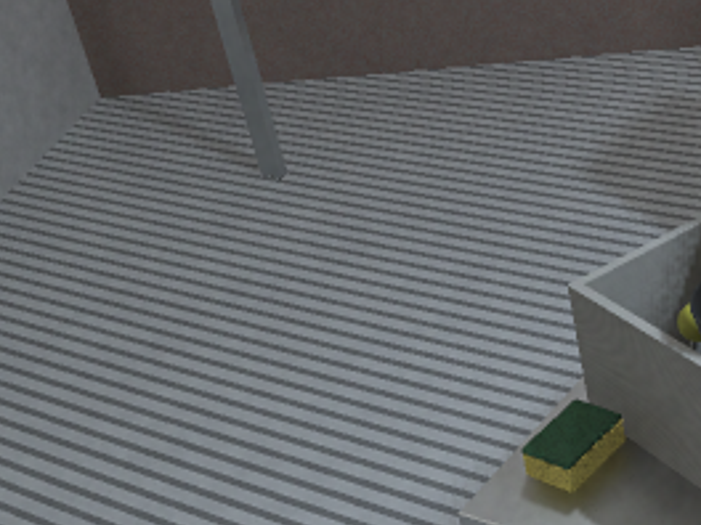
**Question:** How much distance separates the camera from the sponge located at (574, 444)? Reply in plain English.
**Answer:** The distance from the camera to the sponge located at (574, 444) is 1.48 meters.

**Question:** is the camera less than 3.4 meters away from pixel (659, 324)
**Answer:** yep

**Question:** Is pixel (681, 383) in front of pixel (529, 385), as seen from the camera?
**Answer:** yep

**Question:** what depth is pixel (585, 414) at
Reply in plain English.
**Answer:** Pixel (585, 414) is at a depth of 1.52 meters.

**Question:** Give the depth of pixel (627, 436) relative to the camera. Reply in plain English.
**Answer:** The estimated depth of pixel (627, 436) from the camera is 1.53 meters.

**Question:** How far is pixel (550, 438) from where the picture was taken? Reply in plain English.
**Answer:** Seen from the camera, pixel (550, 438) lies at a depth of 1.50 meters.

